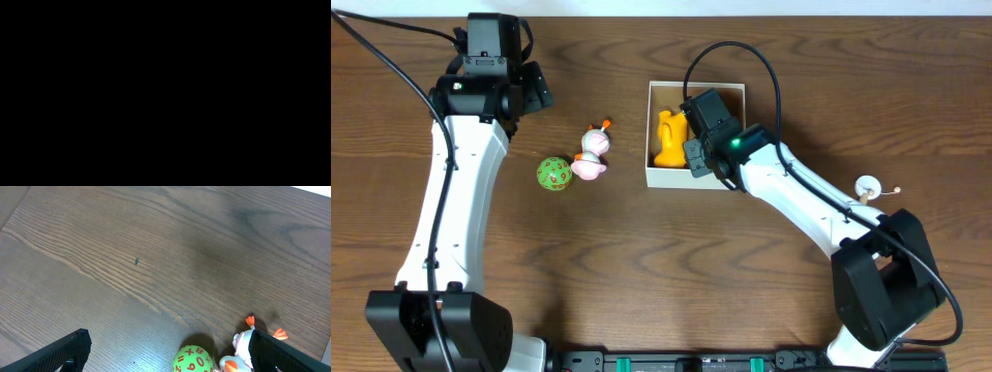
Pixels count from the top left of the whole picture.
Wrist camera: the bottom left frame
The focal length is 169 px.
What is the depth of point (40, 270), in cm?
38.2
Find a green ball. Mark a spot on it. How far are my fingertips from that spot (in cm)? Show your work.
Where the fingertips would meet: at (165, 338), depth ≈ 9.5 cm
Green ball: at (194, 360), depth ≈ 25.1 cm
Forward = object depth - fingertip depth = 25.1 - 9.5 = 15.6 cm
Right of the fingertips ≈ 4.2 cm
Down from the fingertips ≈ 8.9 cm
Distance = √(forward² + right² + down²) = √(15.6² + 4.2² + 8.9²) = 18.4 cm
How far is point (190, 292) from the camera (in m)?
0.33
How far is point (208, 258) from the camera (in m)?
0.34
